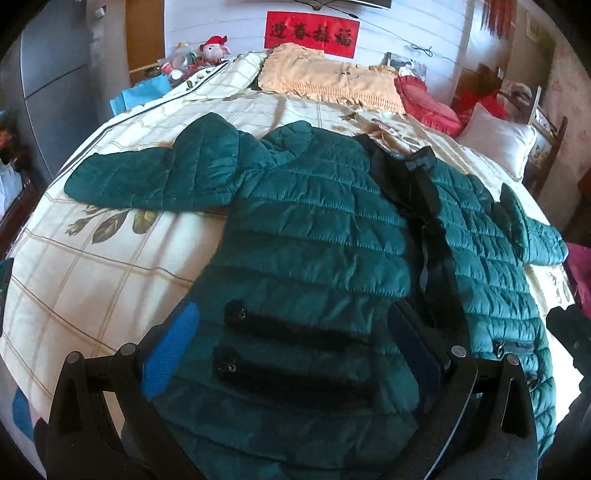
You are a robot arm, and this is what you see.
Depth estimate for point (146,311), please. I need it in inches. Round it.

It's about 7in away.

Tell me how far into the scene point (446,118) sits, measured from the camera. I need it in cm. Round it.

Roughly 77cm from the viewpoint.

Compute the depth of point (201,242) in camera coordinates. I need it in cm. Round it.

It's roughly 25cm from the lens.

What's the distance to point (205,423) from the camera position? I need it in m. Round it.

Around 0.11m.

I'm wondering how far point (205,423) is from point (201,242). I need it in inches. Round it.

I get 8in.

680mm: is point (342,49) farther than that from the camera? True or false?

True

